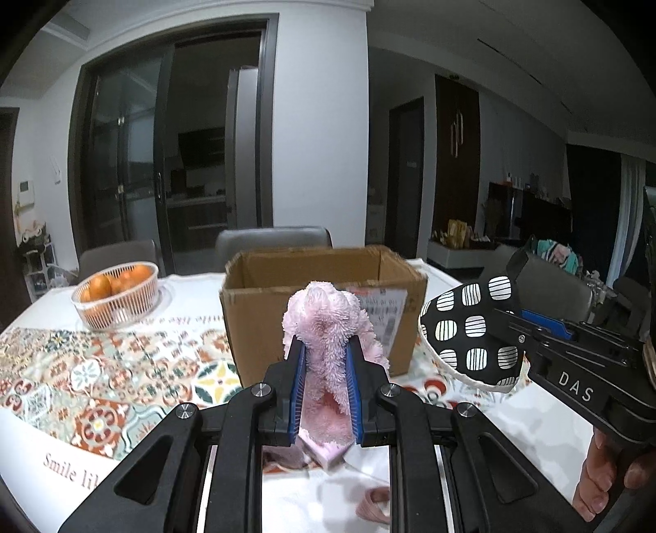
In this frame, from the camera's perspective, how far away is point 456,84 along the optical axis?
196.6cm

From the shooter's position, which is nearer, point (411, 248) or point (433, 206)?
point (433, 206)

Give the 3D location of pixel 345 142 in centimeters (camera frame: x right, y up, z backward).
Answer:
(12.3, 84.3, -139.1)

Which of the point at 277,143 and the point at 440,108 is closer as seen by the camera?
the point at 277,143

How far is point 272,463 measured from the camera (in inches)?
8.36

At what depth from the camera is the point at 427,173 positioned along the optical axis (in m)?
2.56

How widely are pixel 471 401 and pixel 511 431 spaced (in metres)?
0.08

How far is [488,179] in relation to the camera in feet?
8.15

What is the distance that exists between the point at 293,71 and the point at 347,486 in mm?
1767

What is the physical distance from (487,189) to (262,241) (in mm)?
3011

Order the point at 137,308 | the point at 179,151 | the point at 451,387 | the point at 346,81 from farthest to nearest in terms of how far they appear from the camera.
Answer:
1. the point at 179,151
2. the point at 346,81
3. the point at 137,308
4. the point at 451,387

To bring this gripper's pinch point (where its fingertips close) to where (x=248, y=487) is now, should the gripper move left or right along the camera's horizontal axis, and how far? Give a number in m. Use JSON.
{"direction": "left", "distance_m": 0.017}

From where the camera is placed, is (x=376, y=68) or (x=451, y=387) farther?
(x=376, y=68)

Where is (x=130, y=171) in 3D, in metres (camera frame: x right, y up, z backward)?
(-1.340, 0.741, -1.230)

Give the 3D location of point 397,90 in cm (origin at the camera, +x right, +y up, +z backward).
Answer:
(103.0, 267.7, -274.0)

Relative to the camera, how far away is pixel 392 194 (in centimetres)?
352.6

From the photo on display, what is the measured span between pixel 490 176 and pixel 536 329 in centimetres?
332.7

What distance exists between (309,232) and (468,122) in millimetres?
2774

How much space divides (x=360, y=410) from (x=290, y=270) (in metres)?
0.34

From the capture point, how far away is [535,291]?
0.47 metres

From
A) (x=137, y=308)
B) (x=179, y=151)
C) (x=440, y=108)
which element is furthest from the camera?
(x=179, y=151)

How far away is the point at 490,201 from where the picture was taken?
237.0cm

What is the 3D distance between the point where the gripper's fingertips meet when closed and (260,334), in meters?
0.16

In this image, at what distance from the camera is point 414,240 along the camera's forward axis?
3.06m

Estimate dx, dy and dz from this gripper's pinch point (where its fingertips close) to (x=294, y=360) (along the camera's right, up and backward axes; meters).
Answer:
(-0.012, 0.002, 0.034)

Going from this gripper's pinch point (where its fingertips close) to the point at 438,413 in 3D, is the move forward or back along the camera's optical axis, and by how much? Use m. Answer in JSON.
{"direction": "back", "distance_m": 0.062}

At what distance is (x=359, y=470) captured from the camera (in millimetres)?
206
